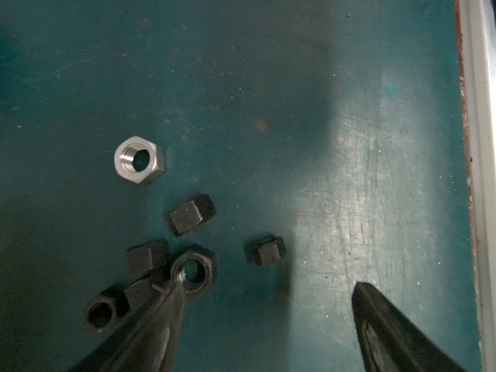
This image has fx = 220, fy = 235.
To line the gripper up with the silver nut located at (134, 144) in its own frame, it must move 45mm up.
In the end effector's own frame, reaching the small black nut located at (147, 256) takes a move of 62mm left, 1mm up and 19mm forward.
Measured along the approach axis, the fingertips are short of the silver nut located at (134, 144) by 55mm.
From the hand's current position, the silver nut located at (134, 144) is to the left.
